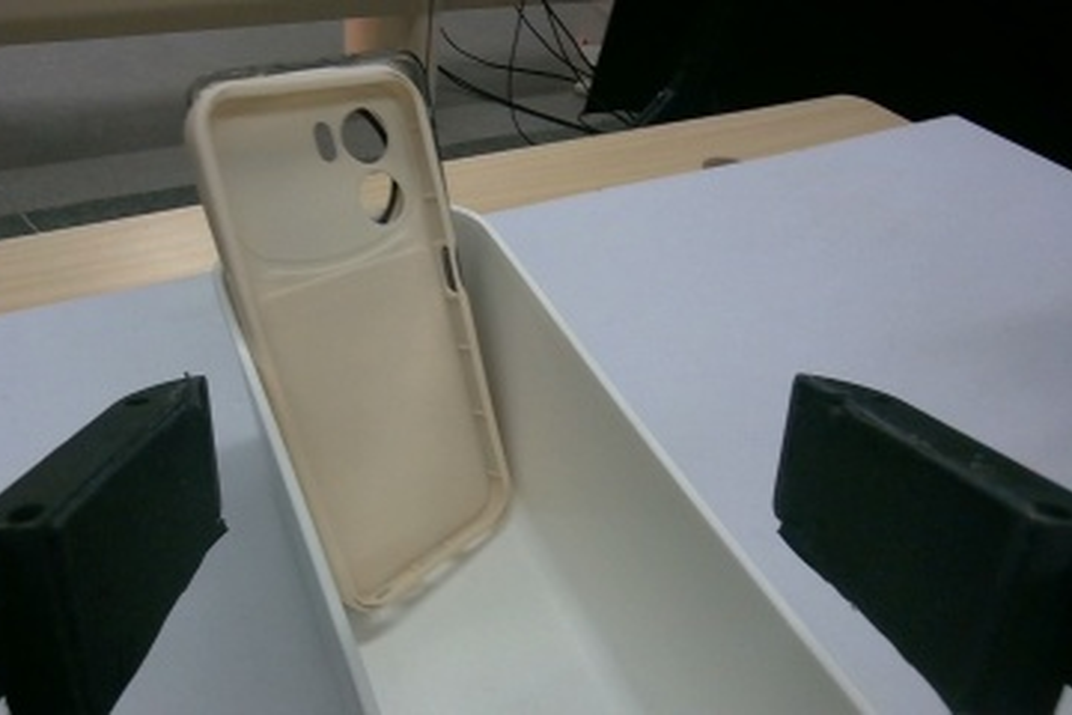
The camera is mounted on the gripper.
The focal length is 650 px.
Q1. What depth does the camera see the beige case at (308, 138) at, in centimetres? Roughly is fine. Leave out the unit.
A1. 20

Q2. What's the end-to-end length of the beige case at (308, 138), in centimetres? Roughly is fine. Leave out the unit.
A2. 17

